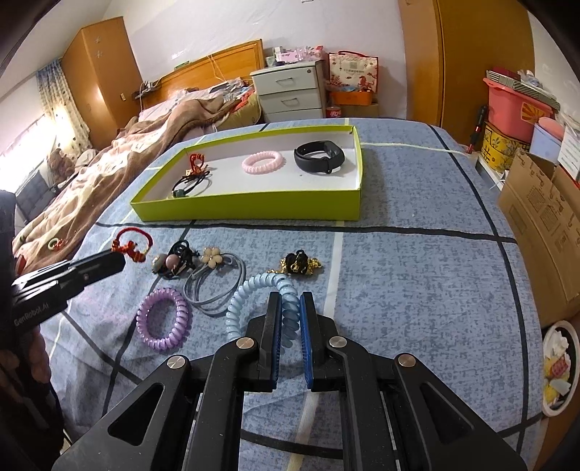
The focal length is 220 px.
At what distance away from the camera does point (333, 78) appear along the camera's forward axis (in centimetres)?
120.1

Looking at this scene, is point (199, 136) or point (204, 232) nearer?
point (204, 232)

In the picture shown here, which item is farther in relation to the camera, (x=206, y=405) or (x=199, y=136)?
(x=199, y=136)

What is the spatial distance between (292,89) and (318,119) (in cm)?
98.6

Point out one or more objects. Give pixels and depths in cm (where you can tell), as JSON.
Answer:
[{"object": "bowl", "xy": [558, 366]}, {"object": "black beaded tie", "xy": [176, 259]}, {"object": "bed", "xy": [145, 145]}, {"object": "green tray", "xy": [247, 210], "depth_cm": 19.9}, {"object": "purple spiral tie", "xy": [163, 319]}, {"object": "flower", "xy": [214, 275], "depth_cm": 17.4}]

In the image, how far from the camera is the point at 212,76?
4.544 feet

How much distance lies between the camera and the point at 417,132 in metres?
0.283

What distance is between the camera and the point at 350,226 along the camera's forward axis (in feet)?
0.595

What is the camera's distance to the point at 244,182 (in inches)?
10.06

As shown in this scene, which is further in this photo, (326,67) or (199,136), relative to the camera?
(326,67)

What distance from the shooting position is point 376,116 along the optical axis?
4.218ft

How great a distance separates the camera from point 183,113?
0.775m

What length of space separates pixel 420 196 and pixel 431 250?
6.8 centimetres

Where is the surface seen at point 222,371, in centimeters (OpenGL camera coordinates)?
(-2.1, -4.1, -6.1)

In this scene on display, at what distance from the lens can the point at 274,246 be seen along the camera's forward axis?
18.3 centimetres

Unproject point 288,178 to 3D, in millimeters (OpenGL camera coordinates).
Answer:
(0, 72, -243)

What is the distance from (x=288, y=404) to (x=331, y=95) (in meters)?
1.615

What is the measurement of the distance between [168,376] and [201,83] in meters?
2.113
